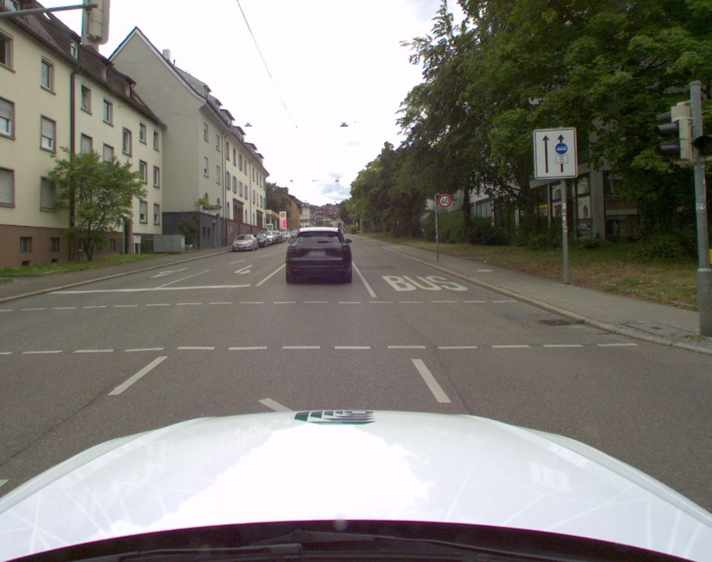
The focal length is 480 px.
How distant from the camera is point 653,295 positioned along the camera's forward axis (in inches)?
397

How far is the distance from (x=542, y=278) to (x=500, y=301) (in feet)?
12.6

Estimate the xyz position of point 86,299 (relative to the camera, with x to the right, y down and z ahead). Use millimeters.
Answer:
(-6935, 465, 11992)

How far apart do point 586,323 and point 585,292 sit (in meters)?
3.28

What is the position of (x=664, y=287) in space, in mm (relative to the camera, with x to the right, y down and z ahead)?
(6290, 89, 10384)

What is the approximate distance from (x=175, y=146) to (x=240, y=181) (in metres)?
18.2

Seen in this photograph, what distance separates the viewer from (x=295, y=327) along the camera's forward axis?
7.76 metres

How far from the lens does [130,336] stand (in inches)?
286

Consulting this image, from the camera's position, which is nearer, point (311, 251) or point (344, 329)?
point (344, 329)

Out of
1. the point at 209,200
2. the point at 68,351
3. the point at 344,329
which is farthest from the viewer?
the point at 209,200

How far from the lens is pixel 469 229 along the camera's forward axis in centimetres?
3158

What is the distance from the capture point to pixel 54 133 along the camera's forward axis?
2231 centimetres

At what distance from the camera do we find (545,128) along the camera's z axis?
45.6 feet

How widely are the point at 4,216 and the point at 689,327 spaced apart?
75.4ft

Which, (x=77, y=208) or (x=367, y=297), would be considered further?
(x=77, y=208)

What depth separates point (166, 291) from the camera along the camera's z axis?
13.3m

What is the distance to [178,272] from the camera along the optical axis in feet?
64.2

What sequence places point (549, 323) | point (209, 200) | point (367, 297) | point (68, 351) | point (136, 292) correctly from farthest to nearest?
point (209, 200), point (136, 292), point (367, 297), point (549, 323), point (68, 351)

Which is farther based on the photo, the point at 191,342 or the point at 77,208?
the point at 77,208

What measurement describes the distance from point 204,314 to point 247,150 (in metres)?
51.2

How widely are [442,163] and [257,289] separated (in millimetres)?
16472

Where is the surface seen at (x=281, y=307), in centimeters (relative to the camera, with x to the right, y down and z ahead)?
(-160, 51, 1007)

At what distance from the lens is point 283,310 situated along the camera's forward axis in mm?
9407
